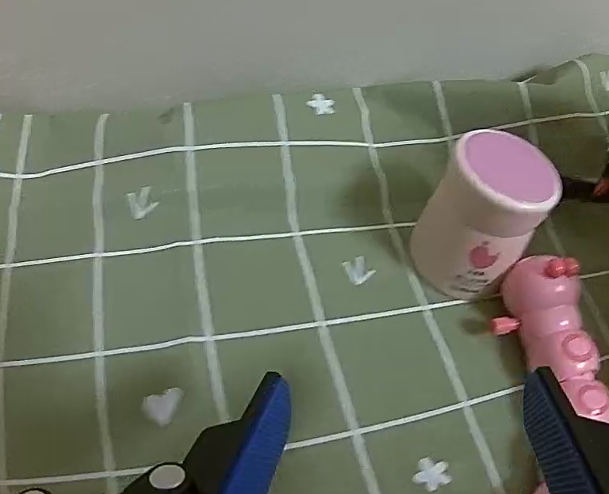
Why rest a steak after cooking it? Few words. So it keeps its juices
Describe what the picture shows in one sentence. Two gripper fingers reach over a green cloth with a white grid pattern, with a pink container and a pink segmented toy on the right.
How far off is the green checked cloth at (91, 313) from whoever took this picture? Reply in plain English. Around 0.191m.
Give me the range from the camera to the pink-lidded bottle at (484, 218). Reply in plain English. Approximately 0.184m.
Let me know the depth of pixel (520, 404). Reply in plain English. Maybe 0.190m.
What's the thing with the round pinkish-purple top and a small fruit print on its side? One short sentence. It's a small pale pink container with a lid.
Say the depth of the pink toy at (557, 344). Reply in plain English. Maybe 0.183m.
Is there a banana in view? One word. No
